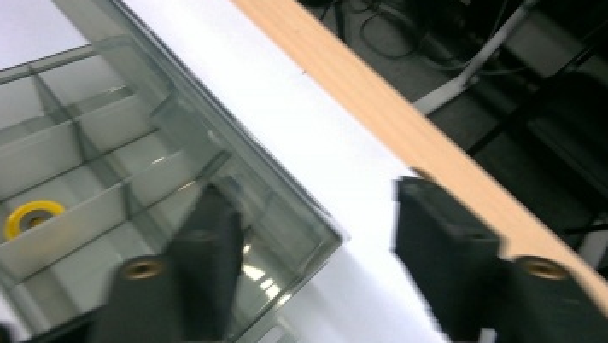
1. Is the spot at (482,91) set back farther from the camera than the spot at (337,98)? Answer yes or no.
Yes.
2. Nearer to camera: the spot at (217,239), or the spot at (398,38)? Answer in a sentence.
That's the spot at (217,239).
3. Which is nearer to us in this shot, the spot at (152,279) or the spot at (157,154)? Tell me briefly.
The spot at (152,279).
4. Give me the depth of the spot at (475,91). Answer in a sentence.
It's 164.8 cm away.
